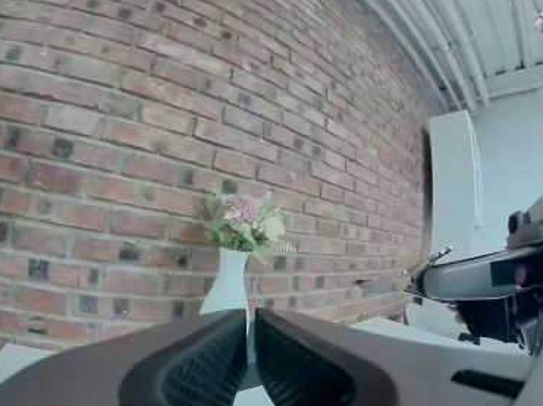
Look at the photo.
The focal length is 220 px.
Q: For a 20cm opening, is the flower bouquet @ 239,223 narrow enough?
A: yep
